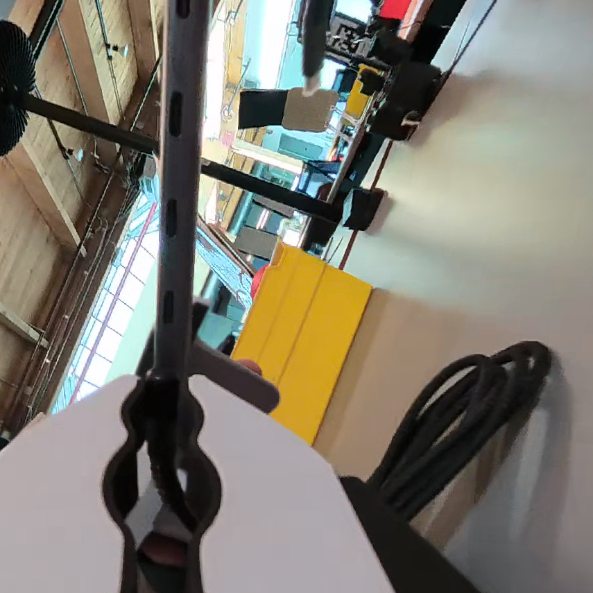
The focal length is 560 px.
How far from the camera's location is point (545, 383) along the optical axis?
0.638 feet

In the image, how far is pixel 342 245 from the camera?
103.8cm

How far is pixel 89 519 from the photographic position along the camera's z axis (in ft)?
0.248

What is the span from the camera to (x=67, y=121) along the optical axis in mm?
1884

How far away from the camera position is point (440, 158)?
561 millimetres

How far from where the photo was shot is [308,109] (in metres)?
3.083

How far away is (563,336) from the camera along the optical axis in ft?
0.658
